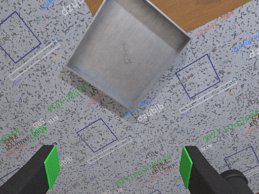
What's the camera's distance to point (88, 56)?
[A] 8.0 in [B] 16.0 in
B
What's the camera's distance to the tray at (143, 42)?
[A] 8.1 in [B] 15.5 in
B
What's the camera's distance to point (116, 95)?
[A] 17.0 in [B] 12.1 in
A
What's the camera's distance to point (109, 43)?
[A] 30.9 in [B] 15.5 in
B
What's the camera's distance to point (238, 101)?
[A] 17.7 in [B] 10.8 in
A
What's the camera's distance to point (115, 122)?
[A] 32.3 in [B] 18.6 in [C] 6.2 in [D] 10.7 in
B
